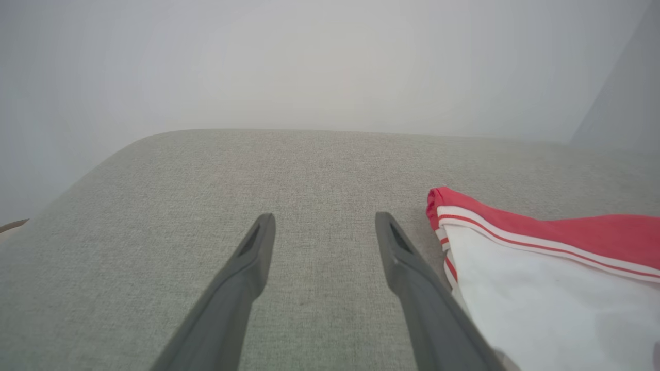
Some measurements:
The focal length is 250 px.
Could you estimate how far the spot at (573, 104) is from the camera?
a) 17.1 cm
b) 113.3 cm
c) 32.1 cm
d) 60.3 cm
d)
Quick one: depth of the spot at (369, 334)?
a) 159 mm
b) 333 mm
a)
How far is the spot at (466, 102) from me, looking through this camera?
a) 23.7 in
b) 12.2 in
a)
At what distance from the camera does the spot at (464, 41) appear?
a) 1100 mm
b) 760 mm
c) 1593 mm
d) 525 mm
d)
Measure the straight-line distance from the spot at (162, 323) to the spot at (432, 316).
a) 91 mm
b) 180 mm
b)
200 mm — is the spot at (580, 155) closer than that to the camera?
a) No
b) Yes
a)
